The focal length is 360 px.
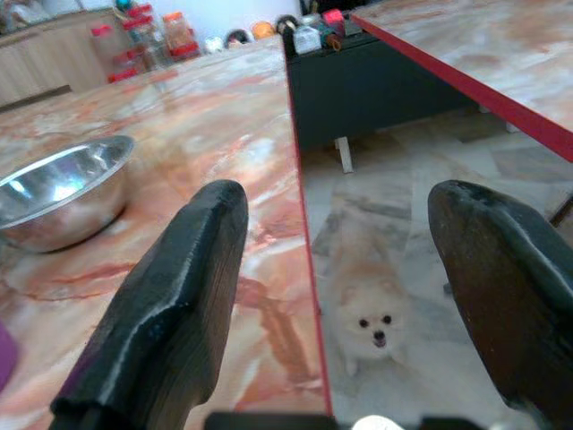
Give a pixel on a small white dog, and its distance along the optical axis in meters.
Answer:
(375, 321), 1.020 meters

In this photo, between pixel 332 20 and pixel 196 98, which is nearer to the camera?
pixel 196 98

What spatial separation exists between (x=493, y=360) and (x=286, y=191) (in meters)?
0.174

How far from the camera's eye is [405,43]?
45.0cm

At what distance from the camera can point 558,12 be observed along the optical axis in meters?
0.367

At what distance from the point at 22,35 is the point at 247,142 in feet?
3.904

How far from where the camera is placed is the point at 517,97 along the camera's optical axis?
24.9 centimetres

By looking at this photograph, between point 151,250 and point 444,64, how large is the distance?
1.197ft

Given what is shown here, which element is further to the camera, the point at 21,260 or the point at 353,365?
the point at 353,365

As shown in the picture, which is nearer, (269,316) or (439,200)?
(439,200)

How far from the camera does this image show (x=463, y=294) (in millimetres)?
83

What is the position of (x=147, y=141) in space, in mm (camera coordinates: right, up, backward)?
(-152, 75, -405)

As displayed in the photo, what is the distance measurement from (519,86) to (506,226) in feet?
0.811

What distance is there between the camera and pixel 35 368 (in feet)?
0.533

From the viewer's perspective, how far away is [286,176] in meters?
0.253

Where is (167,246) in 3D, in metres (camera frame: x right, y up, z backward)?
(-0.020, -0.007, -0.064)

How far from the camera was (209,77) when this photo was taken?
610mm

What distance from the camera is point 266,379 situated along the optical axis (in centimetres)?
13.0
